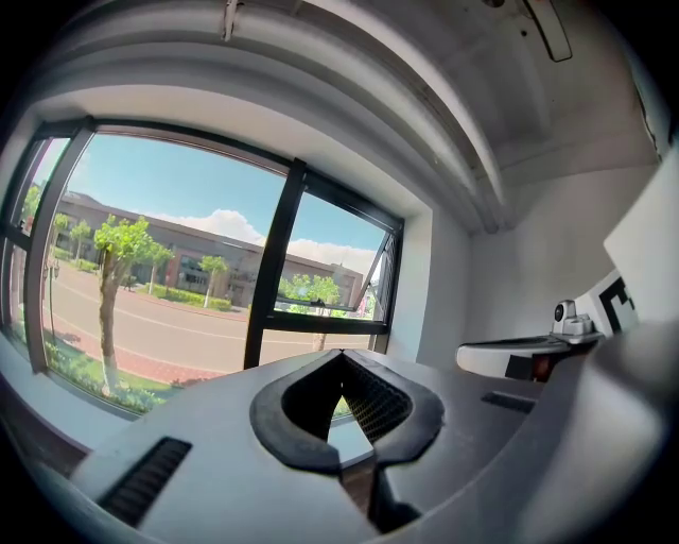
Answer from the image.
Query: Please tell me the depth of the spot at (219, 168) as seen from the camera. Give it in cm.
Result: 66.0 cm
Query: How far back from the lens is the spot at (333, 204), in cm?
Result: 101.3 cm
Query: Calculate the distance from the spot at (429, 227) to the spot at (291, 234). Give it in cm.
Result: 92.2 cm
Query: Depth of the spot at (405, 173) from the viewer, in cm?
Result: 88.7 cm
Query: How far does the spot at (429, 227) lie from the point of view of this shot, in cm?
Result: 102.7 cm
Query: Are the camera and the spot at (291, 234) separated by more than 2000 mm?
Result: No
